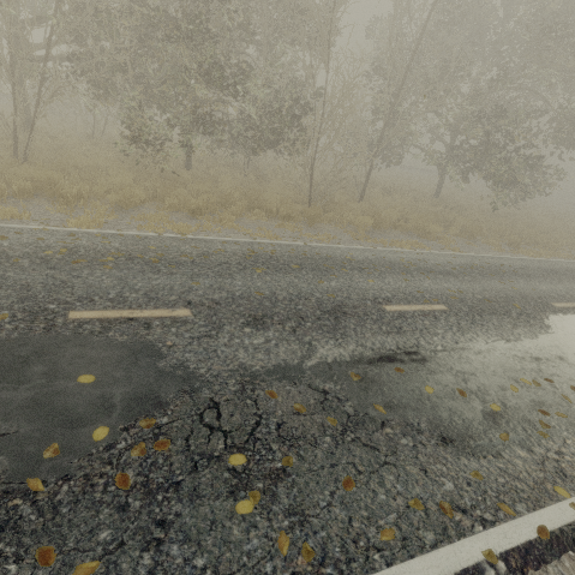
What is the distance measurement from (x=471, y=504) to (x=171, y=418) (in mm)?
2839

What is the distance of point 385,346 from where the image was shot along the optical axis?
5689mm

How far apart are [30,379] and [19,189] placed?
737 cm

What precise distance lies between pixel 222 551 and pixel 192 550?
8.2 inches

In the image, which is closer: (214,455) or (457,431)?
(214,455)

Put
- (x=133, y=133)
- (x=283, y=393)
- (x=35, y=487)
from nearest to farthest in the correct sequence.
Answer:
(x=35, y=487), (x=283, y=393), (x=133, y=133)

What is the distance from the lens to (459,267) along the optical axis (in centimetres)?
1074

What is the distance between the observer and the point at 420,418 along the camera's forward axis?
444 centimetres

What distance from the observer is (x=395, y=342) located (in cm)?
585

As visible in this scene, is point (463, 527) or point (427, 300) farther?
point (427, 300)

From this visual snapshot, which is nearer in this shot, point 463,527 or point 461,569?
point 461,569

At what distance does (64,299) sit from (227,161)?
15436 mm

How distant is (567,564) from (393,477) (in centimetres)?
153

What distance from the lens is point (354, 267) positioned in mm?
8792

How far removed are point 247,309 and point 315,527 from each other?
3.26 m

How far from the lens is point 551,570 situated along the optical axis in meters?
3.33

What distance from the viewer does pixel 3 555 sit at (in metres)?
2.32

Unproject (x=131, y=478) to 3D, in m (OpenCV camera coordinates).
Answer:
(-1.22, 1.49, 2.96)

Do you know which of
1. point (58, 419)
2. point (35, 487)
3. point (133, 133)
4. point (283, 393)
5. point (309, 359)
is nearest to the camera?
point (35, 487)

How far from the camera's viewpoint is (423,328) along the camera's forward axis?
21.4ft

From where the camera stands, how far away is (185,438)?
3.41 meters

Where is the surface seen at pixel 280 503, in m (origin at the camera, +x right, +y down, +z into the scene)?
(-0.06, 1.73, 3.10)
